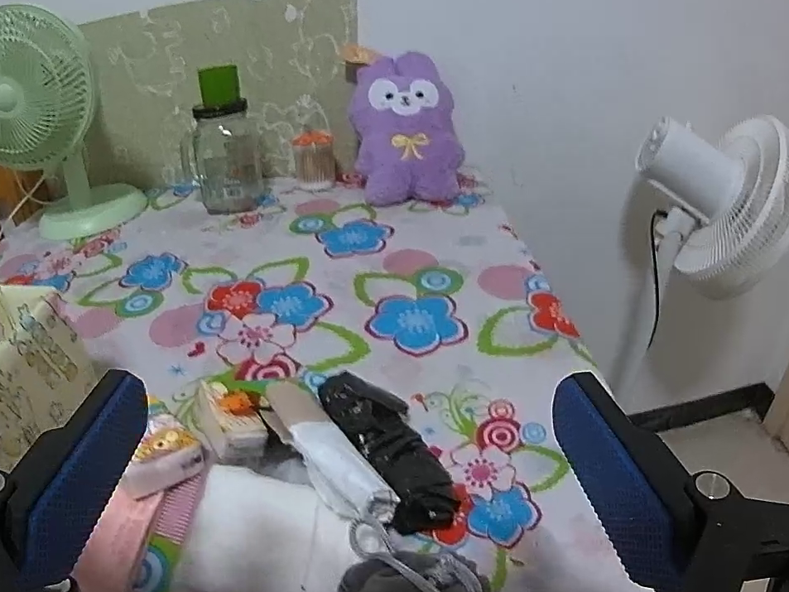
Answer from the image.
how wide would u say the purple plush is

12.0 cm.

